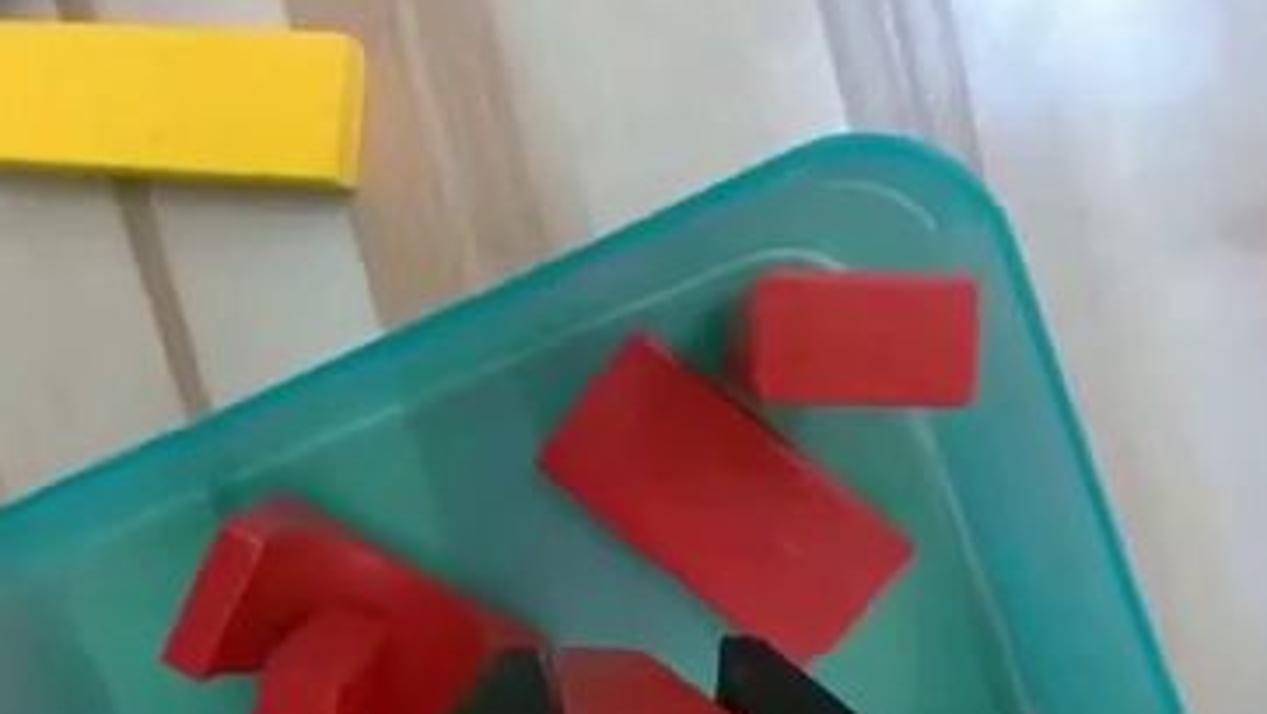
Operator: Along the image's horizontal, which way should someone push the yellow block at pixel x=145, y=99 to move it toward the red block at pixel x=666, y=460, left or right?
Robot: right
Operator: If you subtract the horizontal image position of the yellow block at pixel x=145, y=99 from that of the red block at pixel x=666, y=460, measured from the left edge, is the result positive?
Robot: yes
